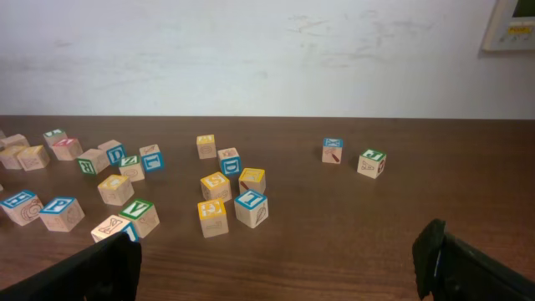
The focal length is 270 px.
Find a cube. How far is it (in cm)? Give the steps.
Position in the image: (252, 201)
Endpoints: (249, 190), (253, 227)
Apparent size = sqrt((253 - 249)^2 + (227 - 190)^2) = 37 px
Actual size ≈ 4.6 cm
Depth = focal length * actual size / apparent size = 270 * 4.6 / 37 = 33.6 cm
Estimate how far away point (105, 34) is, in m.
0.58
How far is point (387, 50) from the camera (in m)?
0.54
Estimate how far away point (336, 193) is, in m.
0.38
